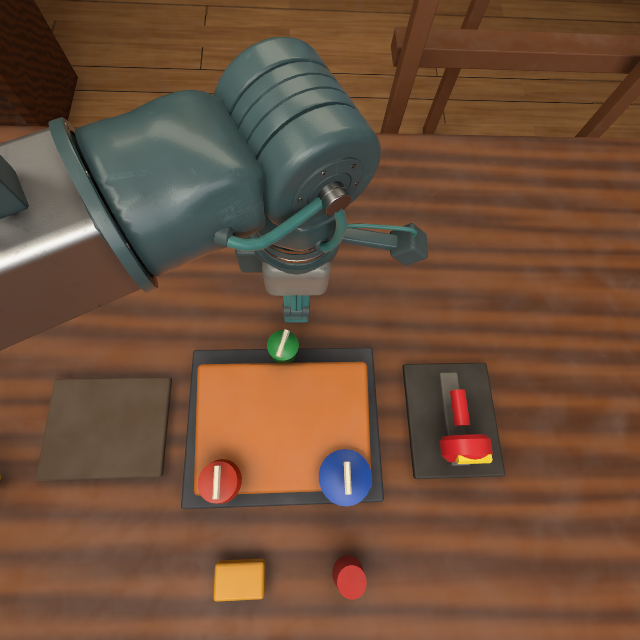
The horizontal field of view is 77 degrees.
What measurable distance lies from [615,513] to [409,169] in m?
0.46

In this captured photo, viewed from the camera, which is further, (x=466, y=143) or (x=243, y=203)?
(x=466, y=143)

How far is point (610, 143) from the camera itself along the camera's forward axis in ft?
1.90

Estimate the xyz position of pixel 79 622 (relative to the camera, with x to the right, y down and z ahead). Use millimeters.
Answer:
(-214, 270, 355)

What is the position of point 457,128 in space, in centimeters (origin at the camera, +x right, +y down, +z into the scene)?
(55.9, -77.9, 162.0)

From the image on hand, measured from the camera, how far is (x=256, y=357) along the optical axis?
43.8 cm

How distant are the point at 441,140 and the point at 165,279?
0.42 meters

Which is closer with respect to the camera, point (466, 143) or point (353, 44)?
point (466, 143)

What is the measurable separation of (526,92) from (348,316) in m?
1.79

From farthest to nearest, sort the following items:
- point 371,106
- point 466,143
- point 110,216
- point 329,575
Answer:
point 371,106, point 466,143, point 329,575, point 110,216

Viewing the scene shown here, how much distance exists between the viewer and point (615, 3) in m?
1.94

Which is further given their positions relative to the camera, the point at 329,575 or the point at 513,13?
the point at 513,13

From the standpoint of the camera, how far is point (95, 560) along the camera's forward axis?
371 mm

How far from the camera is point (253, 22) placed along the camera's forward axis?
175.9cm

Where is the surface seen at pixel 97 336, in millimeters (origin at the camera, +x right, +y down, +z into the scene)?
(-247, 18, 442)

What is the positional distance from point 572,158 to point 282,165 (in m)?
0.56

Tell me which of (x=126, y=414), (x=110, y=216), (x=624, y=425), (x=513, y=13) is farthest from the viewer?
(x=513, y=13)

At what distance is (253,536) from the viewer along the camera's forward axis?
1.264ft

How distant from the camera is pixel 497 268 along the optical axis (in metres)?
0.50

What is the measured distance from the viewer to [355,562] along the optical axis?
362 millimetres

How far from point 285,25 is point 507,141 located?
164.5 cm

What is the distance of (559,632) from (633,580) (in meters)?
0.09

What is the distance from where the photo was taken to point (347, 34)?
1767 mm
